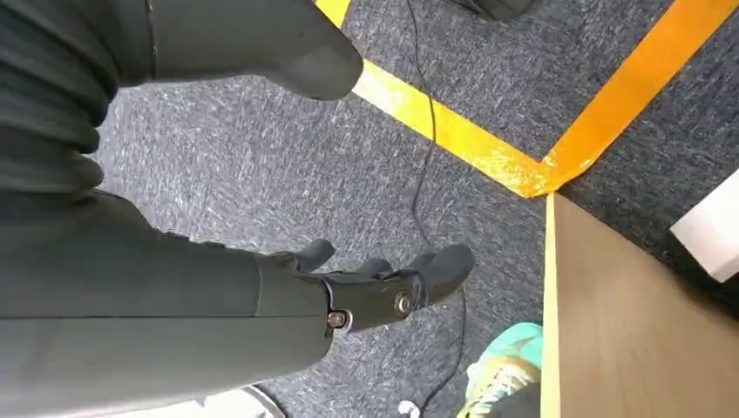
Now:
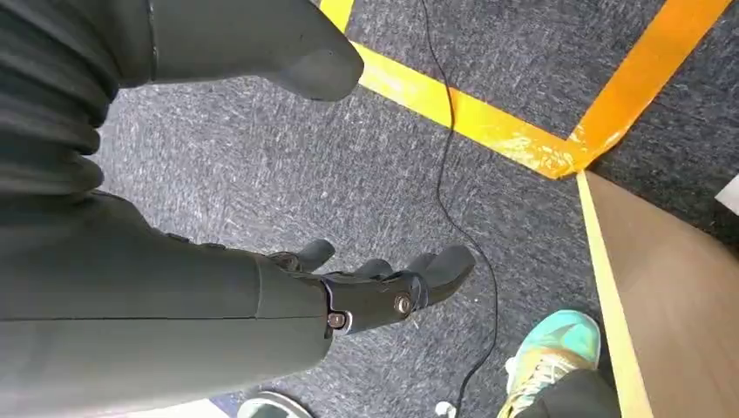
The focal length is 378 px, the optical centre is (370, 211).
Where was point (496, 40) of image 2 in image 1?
[481, 60]
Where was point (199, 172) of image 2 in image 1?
[182, 159]
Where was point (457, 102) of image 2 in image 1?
[440, 116]
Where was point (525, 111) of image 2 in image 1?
[503, 131]
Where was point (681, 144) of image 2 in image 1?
[643, 176]
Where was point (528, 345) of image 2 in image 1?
[490, 353]
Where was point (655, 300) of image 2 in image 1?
[592, 329]
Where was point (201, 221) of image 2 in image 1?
[182, 208]
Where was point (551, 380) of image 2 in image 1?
[507, 389]
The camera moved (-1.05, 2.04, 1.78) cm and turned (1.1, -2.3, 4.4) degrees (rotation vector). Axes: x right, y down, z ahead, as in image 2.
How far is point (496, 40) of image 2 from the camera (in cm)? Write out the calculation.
In image 1: (481, 60)
Lens distortion: small
Corrected for the turn = (481, 60) rotated by (-1.1, 2.3, -4.4) degrees = (485, 58)
Parallax in y = 58 - 40 = 18 px
Pixels from centre = 58 - 211 = -153 px
Depth = (focal length · move down - pixels from centre · move ahead) / parallax = (378 · 2.04 - (-153) · 1.78) / 18 = (771.12 - (-272.34)) / 18 = 1043.46 / 18 = 58.0 cm
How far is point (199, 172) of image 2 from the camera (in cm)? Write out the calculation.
In image 1: (182, 159)
Lens distortion: small
Corrected for the turn = (182, 159) rotated by (-1.1, 2.3, -4.4) degrees = (198, 181)
Parallax in y = 181 - 172 = 9 px, too small to triangulate
Depth by eye ≈ 93.3 cm
